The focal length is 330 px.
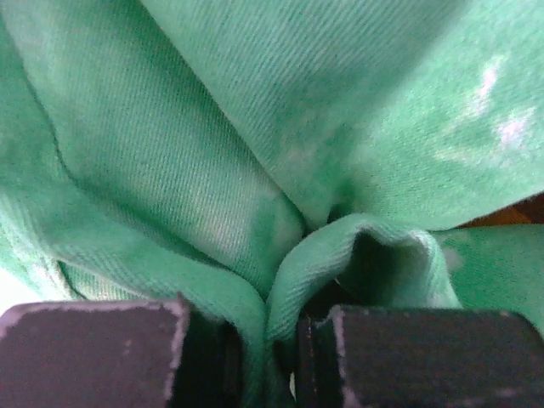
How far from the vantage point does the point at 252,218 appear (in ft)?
0.323

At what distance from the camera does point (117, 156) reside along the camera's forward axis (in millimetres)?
87

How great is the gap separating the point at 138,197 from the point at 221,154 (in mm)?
25

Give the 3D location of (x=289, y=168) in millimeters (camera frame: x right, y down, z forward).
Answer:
(4, -11, 95)

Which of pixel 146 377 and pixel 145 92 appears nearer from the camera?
pixel 146 377

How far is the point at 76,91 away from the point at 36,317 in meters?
0.068

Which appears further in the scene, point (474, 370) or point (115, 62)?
point (115, 62)

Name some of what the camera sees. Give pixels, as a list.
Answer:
- green-and-white tie-dye cloth [255, 127]

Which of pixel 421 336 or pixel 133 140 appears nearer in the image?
pixel 421 336

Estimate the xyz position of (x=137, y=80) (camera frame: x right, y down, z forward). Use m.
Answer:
(-0.035, -0.032, 0.084)

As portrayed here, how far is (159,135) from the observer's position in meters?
0.087

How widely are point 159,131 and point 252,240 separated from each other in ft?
0.132

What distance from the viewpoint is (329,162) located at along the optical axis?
96 millimetres

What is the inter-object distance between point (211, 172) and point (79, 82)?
0.039 meters

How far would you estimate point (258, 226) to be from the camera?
0.100 meters

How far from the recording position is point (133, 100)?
0.084 metres

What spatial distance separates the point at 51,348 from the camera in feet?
0.104

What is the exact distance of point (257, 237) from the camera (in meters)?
0.100
